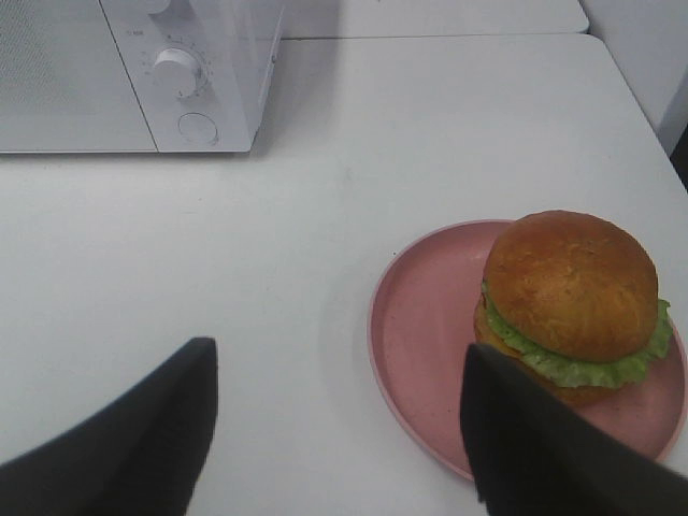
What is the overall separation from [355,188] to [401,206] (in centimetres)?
4.8

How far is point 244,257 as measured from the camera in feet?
1.491

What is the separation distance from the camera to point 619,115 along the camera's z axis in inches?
21.66

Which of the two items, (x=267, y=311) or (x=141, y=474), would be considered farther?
(x=267, y=311)

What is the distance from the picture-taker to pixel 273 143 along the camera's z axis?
21.62 inches

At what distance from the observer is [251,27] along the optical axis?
0.504 metres

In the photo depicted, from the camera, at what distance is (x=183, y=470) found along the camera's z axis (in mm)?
95

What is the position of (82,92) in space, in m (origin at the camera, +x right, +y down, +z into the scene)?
(-0.229, -0.128, 0.475)

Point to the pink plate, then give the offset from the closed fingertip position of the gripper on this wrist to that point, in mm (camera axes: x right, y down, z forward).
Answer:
(414, 324), offset (52, 33, 282)

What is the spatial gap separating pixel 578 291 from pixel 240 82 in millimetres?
322

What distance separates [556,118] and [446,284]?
9.68 inches

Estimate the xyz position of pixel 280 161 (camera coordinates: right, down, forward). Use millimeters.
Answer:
(-64, -76, 531)

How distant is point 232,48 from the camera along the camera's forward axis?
17.57 inches

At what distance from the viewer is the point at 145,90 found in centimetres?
46.9

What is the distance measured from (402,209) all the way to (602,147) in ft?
0.684

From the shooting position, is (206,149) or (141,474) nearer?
(141,474)

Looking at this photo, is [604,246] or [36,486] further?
[604,246]

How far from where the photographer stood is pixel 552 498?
0.079 metres

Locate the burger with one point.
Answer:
(570,297)
